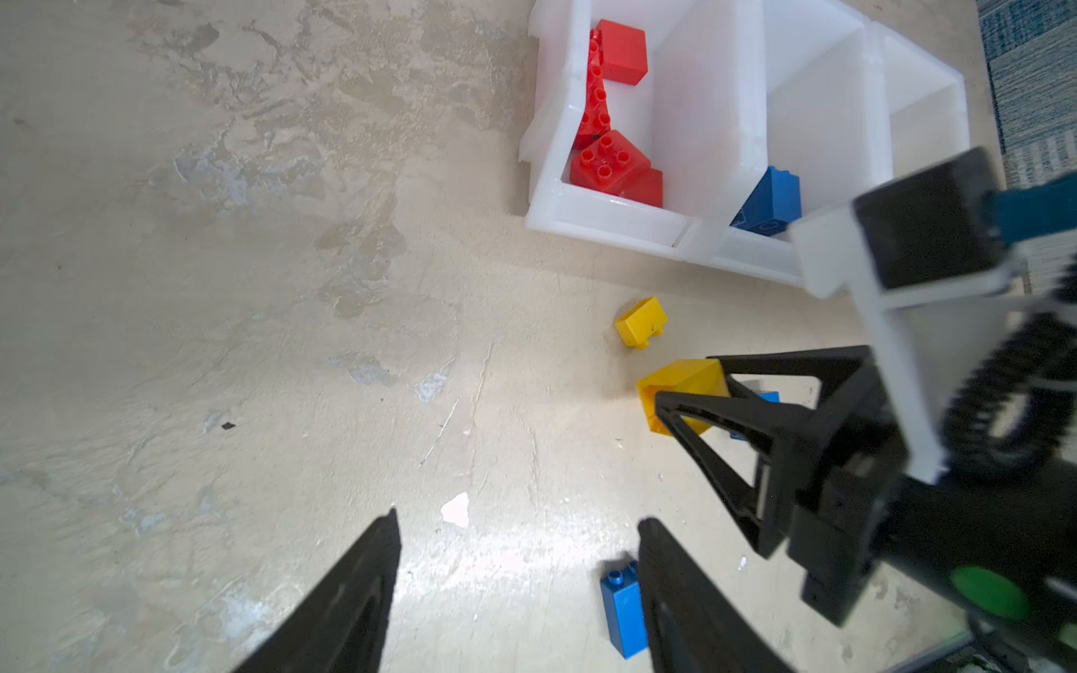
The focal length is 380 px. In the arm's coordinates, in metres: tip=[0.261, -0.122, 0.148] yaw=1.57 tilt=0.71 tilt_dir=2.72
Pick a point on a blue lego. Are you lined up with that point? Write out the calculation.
Blue lego: at (622, 599)
Going straight down, the gripper lands at: (438, 458)
Gap right in the picture: about 0.114 m
Gap up in the picture: about -0.084 m
Picture right, in the arm's axes = (cos(yaw), sin(yaw)) = (cos(1.57), sin(1.57)) = (0.001, 1.000)
Picture up, in the arm's axes = (-sin(yaw), cos(yaw)) = (-1.000, 0.001)
Move = gap right * picture right + gap up * picture up = 0.114 * (0.001, 1.000) + (-0.084) * (-1.000, 0.001) = (0.084, 0.114) m
Goal = tip + move = (0.261, -0.122) + (0.084, 0.114) = (0.345, -0.008) m
Distance to move = sqrt(0.084^2 + 0.114^2) = 0.142 m
Lined up (within 0.02 m)? 0.142 >= 0.02, so no
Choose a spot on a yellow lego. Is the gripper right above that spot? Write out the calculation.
Yellow lego: at (641, 323)
Going straight down, the gripper lands at: (438, 458)
Gap right in the picture: about 0.133 m
Gap up in the picture: about 0.078 m
Picture right, in the arm's axes = (cos(yaw), sin(yaw)) = (cos(1.57), sin(1.57)) = (0.001, 1.000)
Picture up, in the arm's axes = (-sin(yaw), cos(yaw)) = (-1.000, 0.001)
Move = gap right * picture right + gap up * picture up = 0.133 * (0.001, 1.000) + 0.078 * (-1.000, 0.001) = (-0.078, 0.133) m
Goal = tip + move = (0.261, -0.122) + (-0.078, 0.133) = (0.183, 0.011) m
Distance to move = sqrt((-0.078)^2 + 0.133^2) = 0.154 m
Lined up (within 0.02 m)? 0.154 >= 0.02, so no
